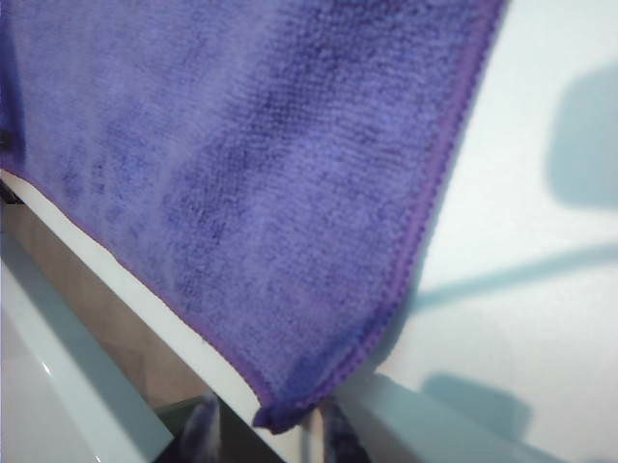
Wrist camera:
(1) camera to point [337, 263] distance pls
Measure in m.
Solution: 0.105 meters
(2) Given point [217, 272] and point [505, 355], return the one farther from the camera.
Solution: point [217, 272]
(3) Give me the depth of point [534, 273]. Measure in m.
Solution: 0.085 meters
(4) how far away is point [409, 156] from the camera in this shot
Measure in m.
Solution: 0.093 meters
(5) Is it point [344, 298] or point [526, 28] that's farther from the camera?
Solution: point [344, 298]
